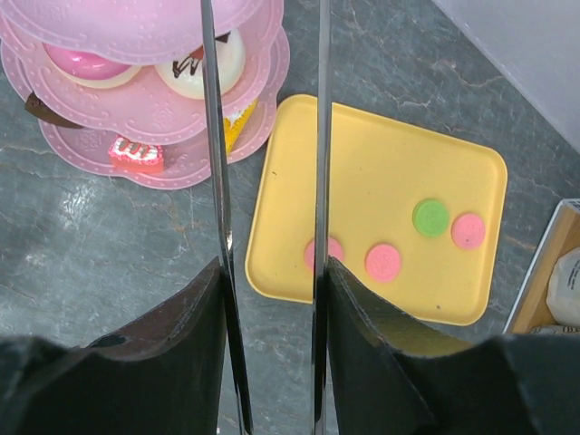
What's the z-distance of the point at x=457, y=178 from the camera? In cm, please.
48.5
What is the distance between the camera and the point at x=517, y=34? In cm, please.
46.0
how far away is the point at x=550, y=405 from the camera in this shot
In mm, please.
31
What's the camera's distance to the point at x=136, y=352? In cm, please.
6.3
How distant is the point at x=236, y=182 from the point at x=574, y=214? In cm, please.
44.9
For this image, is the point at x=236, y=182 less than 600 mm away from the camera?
yes
